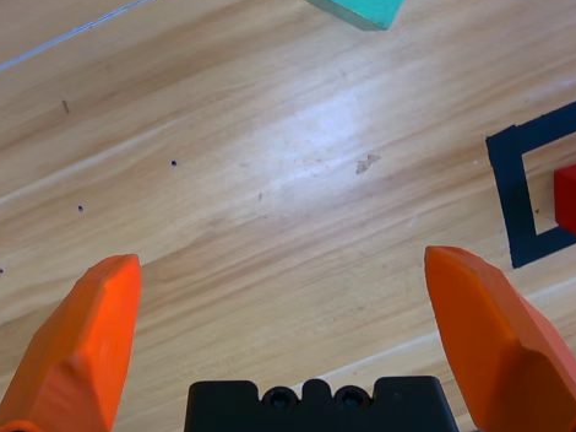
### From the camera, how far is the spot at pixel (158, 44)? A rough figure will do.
Roughly 27 centimeters.

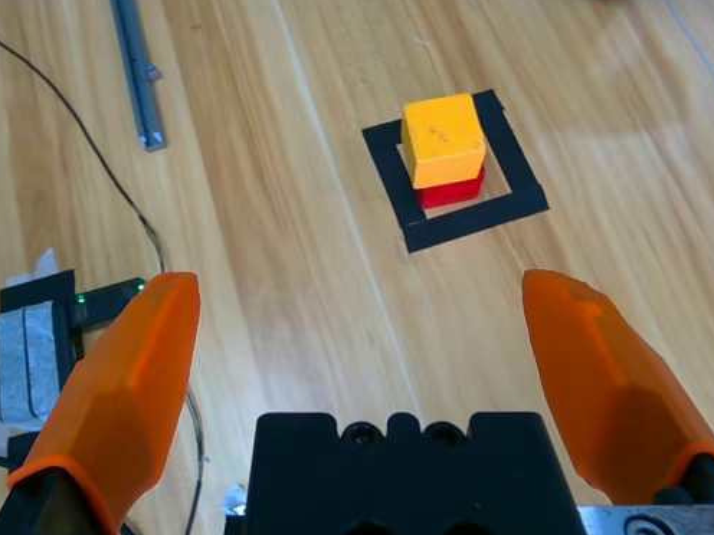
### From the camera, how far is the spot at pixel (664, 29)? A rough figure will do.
Roughly 43 centimeters.

